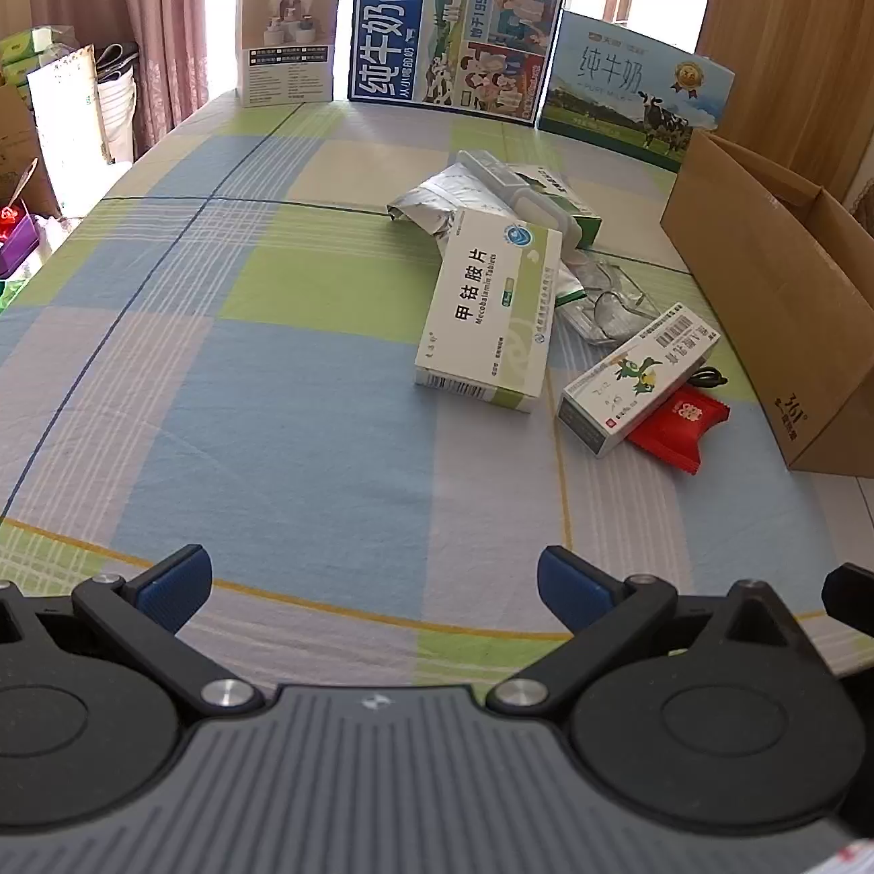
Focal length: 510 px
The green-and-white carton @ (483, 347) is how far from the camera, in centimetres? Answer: 27.3 centimetres
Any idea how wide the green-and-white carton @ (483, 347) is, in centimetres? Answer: 6.9 centimetres
